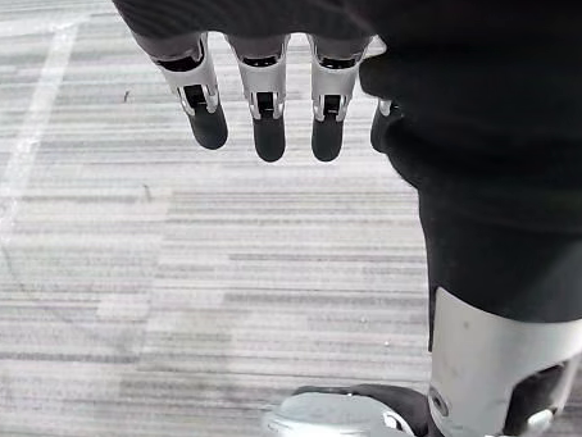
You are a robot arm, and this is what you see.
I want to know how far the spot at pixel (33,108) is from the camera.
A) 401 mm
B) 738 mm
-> B
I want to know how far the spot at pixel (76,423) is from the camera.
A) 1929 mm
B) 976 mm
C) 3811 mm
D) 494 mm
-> D
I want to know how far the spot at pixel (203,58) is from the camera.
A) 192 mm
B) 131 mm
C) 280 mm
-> B
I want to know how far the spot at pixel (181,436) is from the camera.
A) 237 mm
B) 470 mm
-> B
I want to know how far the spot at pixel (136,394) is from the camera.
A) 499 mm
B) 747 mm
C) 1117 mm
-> A
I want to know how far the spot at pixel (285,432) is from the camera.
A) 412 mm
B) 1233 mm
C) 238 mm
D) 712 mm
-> C
